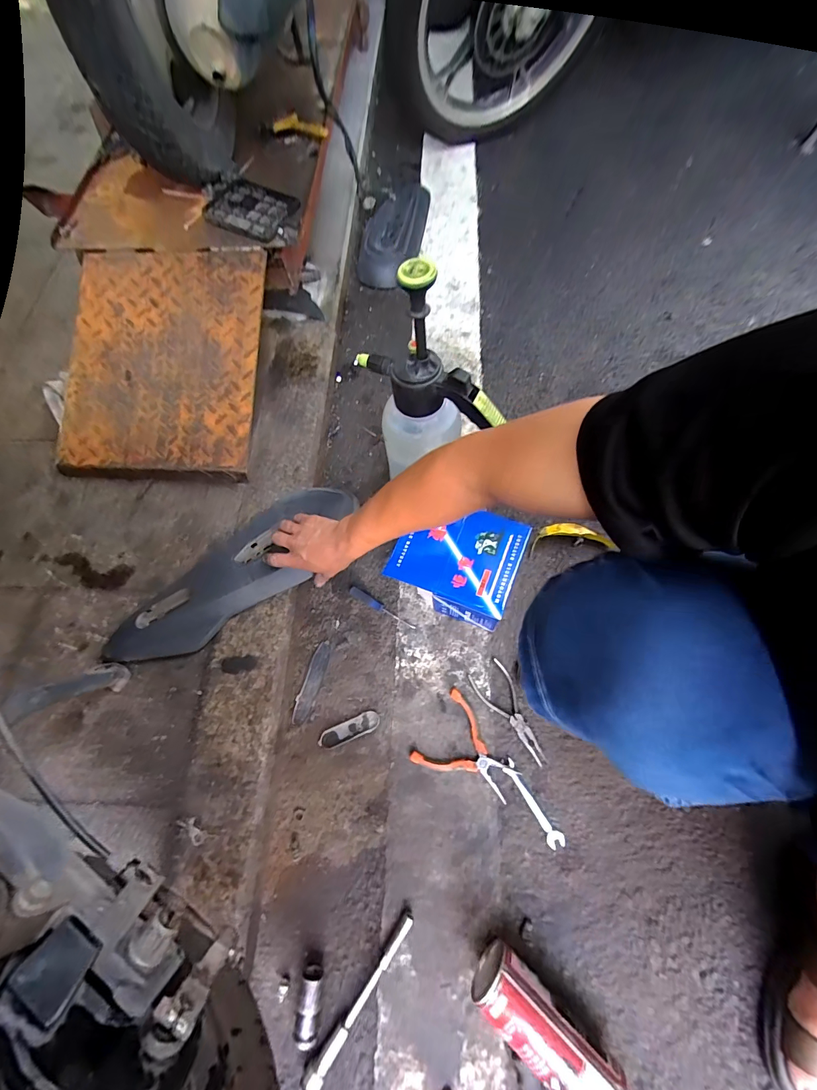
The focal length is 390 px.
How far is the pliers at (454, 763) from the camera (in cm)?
57.7
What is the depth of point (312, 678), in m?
0.62
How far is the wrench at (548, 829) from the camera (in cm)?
54.6
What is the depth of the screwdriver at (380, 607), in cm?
66.3
